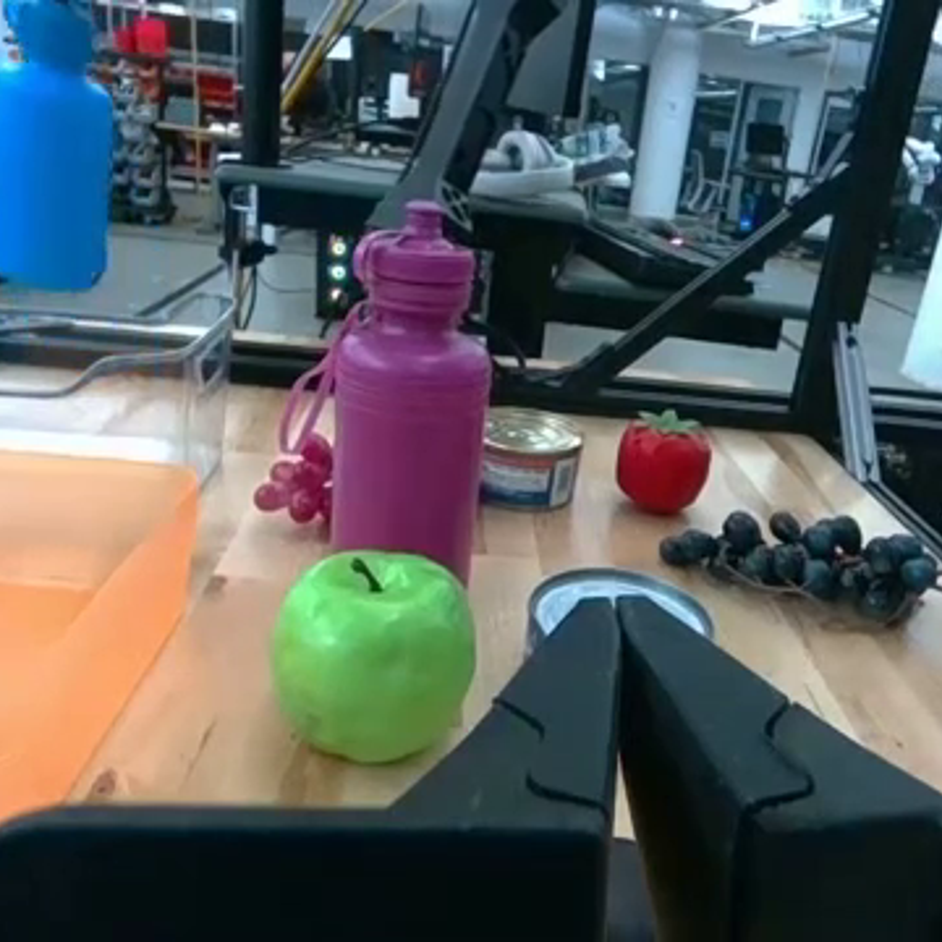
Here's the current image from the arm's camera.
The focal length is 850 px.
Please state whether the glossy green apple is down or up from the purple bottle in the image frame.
Down
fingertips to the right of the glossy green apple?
Yes
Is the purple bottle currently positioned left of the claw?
Yes
